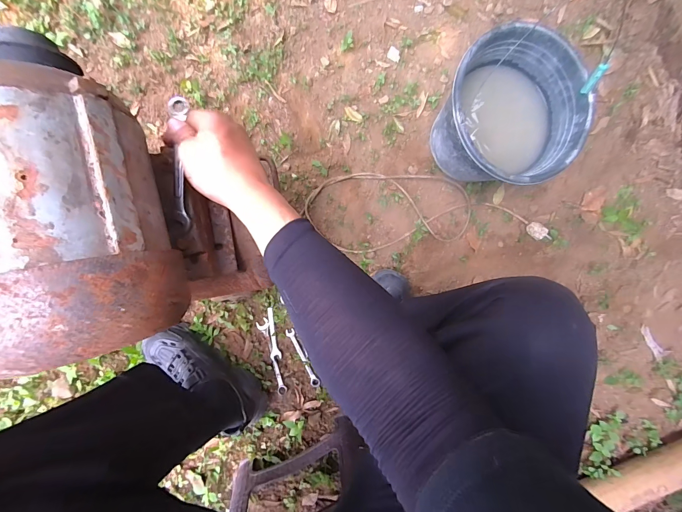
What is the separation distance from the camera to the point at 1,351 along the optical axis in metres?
0.202

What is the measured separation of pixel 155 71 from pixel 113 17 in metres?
0.132

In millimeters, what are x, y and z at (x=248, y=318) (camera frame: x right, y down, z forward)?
(-215, 145, 719)

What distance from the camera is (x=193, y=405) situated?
1.869 feet

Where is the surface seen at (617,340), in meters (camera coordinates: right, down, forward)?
(0.713, 0.219, 0.802)

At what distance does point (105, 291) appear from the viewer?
0.748ft

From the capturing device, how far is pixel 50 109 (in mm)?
227

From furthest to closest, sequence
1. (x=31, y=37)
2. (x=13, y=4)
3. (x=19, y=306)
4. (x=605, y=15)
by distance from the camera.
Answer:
(x=605, y=15) > (x=13, y=4) > (x=31, y=37) > (x=19, y=306)

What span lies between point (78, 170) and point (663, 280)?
117.0 cm

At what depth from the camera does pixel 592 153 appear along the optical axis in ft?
2.498

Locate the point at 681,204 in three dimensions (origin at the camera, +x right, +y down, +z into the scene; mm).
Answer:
(835, -127, 764)

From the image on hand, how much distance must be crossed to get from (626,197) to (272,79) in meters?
0.897

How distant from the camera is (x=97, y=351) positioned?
0.767 ft

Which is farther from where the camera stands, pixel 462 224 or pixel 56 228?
pixel 462 224

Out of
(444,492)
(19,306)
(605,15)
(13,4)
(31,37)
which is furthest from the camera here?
(605,15)

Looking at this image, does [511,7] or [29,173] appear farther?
[511,7]

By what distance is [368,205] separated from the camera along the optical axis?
2.443ft

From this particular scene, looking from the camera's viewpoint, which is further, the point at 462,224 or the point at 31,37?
the point at 462,224

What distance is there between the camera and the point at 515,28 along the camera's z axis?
0.527 meters

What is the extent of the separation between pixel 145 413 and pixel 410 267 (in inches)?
22.75

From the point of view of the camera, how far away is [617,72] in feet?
2.394

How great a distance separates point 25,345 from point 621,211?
1050mm

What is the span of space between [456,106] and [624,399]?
0.845 metres
